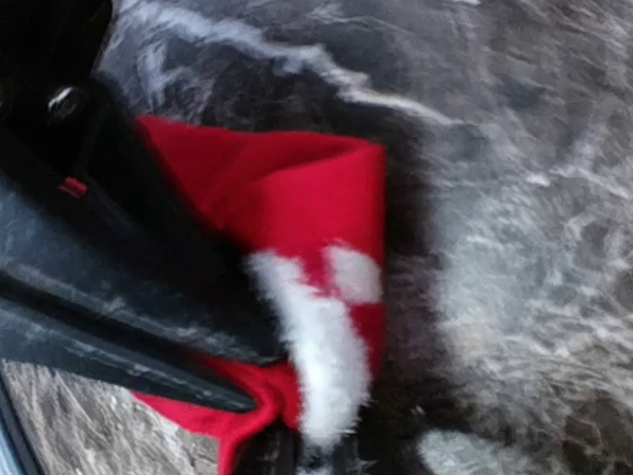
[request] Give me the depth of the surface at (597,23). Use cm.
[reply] 6 cm
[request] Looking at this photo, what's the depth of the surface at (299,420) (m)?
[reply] 0.07 m
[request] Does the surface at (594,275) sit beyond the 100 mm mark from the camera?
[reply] no
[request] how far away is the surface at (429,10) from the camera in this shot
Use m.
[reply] 0.08 m
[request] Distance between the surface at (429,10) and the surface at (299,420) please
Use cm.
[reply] 7 cm
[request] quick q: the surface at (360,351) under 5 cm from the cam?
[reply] no
